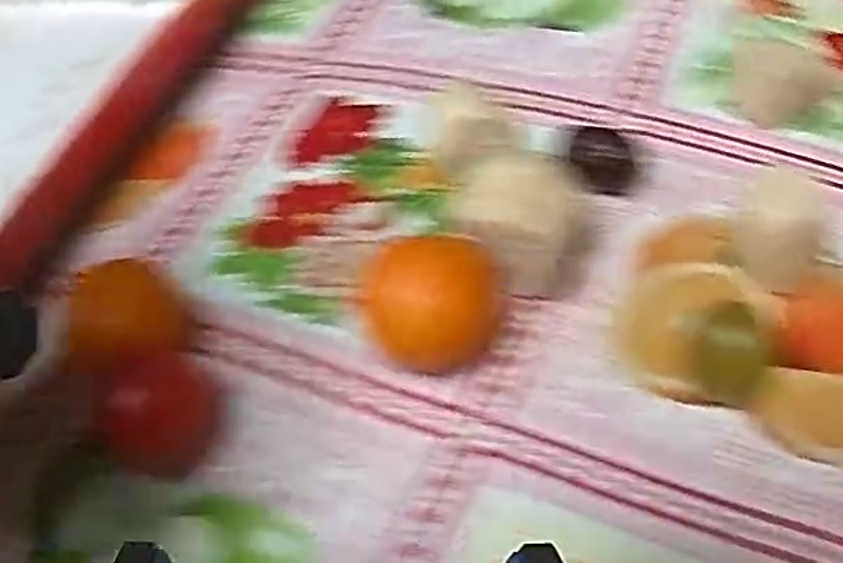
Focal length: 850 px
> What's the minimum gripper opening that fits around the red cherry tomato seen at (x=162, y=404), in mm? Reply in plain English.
The red cherry tomato seen at (x=162, y=404) has a width of 30mm.
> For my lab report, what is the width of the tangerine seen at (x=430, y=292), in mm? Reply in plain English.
The breadth of the tangerine seen at (x=430, y=292) is about 35mm.
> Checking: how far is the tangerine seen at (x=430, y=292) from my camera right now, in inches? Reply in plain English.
From the lens, the tangerine seen at (x=430, y=292) is about 7.9in away.
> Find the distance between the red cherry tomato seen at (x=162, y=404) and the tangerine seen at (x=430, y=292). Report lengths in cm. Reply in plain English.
The straight-line distance between the red cherry tomato seen at (x=162, y=404) and the tangerine seen at (x=430, y=292) is 7.0cm.
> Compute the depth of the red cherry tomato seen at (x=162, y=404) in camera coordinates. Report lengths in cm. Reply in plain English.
The red cherry tomato seen at (x=162, y=404) has a depth from the camera of 20.3cm.
